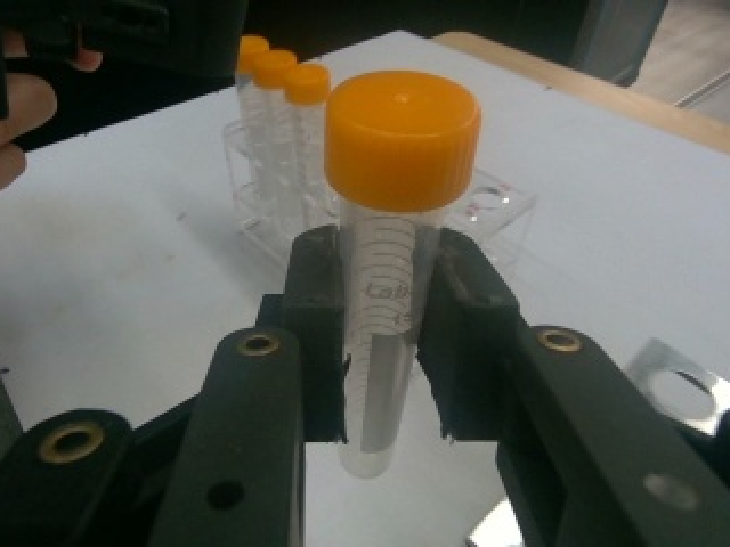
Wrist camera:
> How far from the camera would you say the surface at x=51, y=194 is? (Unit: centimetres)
34.1 centimetres
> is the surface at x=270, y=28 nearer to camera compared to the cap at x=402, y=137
No
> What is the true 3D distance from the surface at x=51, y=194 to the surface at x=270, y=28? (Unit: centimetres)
94.0 centimetres
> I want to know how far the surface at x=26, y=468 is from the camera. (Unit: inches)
2.0 inches
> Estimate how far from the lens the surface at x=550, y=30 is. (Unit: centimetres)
139.6 centimetres
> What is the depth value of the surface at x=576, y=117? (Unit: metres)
0.442 metres
